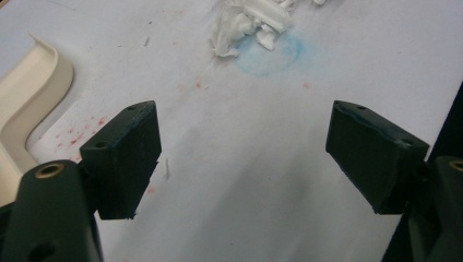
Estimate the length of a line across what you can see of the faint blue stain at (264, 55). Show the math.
Actual size: about 4.6 cm
Endpoints: (238, 57), (306, 53)
Apparent size = sqrt((306 - 238)^2 + (57 - 53)^2) = 68 px
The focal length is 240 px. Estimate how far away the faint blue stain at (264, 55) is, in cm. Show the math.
Depth = focal length * actual size / apparent size = 240 * 4.6 / 68 = 16.2 cm
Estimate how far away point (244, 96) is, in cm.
15.0
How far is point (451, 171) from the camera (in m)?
0.06
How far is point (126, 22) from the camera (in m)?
0.23
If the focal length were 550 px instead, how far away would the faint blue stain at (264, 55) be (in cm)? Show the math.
Depth = focal length * actual size / apparent size = 550 * 4.6 / 68 = 37.2 cm
